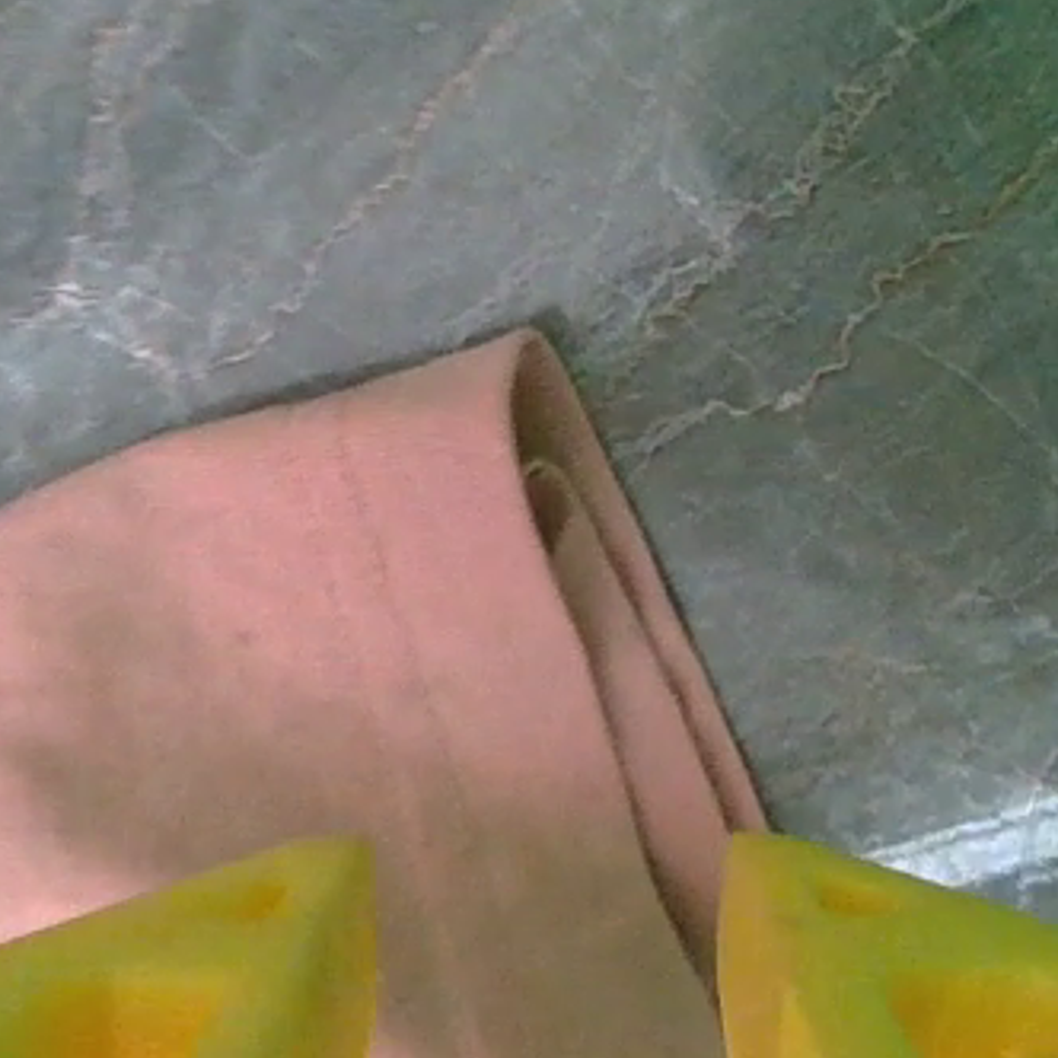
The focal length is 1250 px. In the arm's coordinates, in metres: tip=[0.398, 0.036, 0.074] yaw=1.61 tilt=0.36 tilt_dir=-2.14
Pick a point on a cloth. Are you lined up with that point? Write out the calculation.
Cloth: at (371, 610)
Where the gripper would land: (677, 626)
Error right in the picture ~ -0.033 m
Error up in the picture ~ 0.002 m
Picture right, in the arm's axes = (cos(yaw), sin(yaw)) = (cos(1.61), sin(1.61)) = (-0.039, 0.999)
Picture up, in the arm's axes = (-sin(yaw), cos(yaw)) = (-0.999, -0.039)
Move = error right * picture right + error up * picture up = -0.033 * (-0.039, 0.999) + 0.002 * (-0.999, -0.039) = (-0.001, -0.033) m
Goal = tip + move = (0.398, 0.036) + (-0.001, -0.033) = (0.397, 0.003) m
Distance to move = sqrt((-0.001)**2 + (-0.033)**2) = 0.033 m
Lined up (within 0.02 m)? 0.033 >= 0.02, so no
